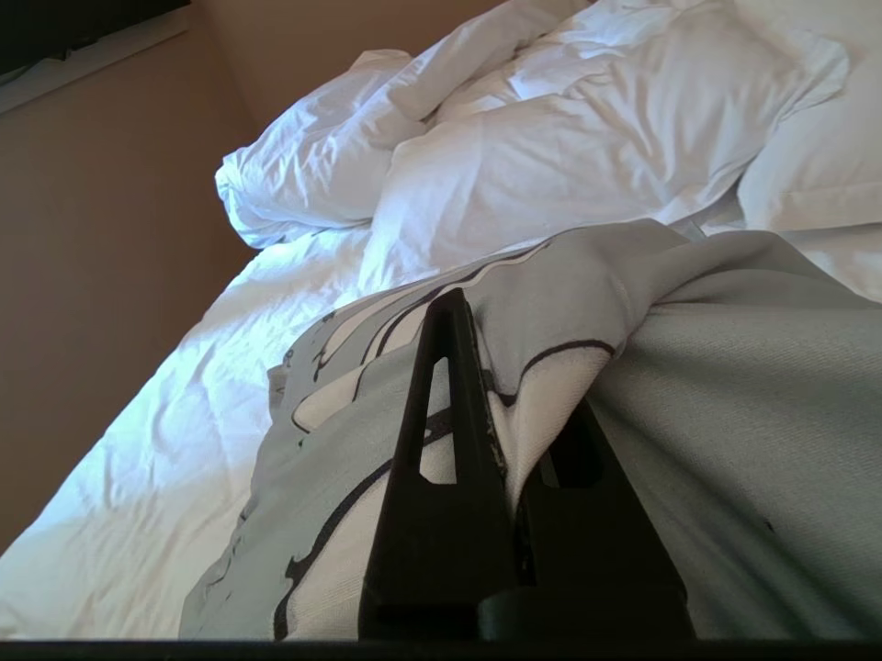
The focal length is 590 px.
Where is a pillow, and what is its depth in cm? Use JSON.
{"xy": [629, 148], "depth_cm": 87.7}
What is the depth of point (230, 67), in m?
2.61
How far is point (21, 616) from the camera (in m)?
0.76
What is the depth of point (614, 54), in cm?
117.6
